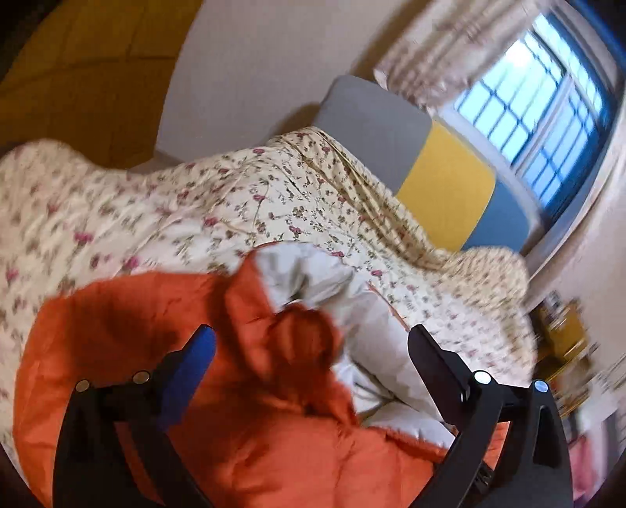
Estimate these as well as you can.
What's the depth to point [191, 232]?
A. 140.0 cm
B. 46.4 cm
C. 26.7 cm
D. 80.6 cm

C. 26.7 cm

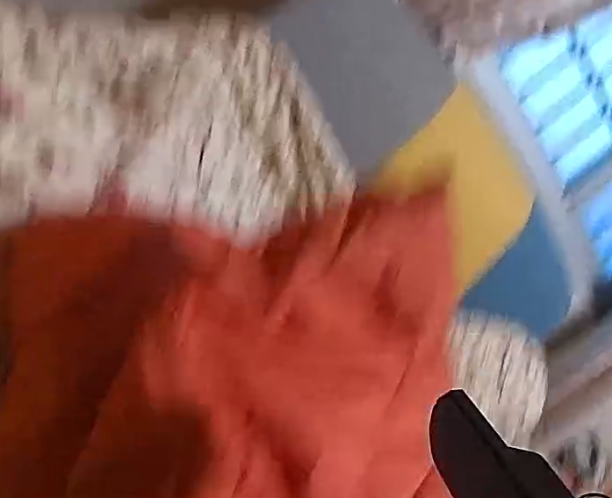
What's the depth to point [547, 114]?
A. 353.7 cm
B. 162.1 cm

B. 162.1 cm

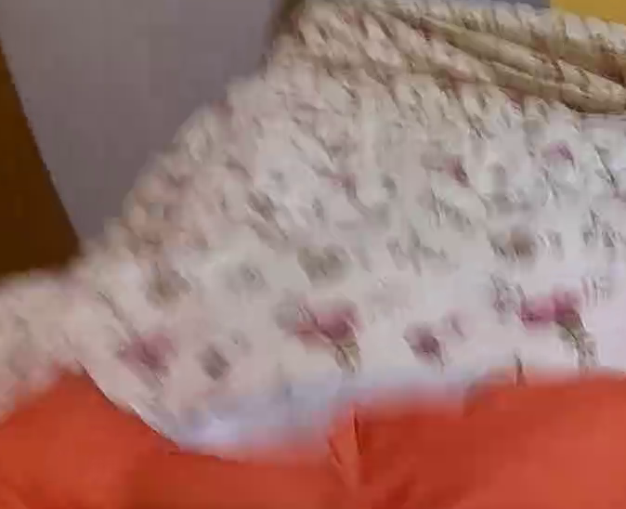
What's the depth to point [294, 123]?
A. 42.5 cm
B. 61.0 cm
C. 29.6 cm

B. 61.0 cm

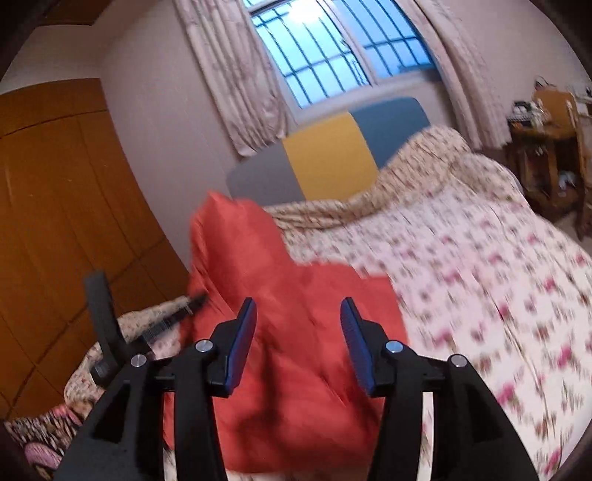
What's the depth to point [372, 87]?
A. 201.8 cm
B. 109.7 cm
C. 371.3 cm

B. 109.7 cm

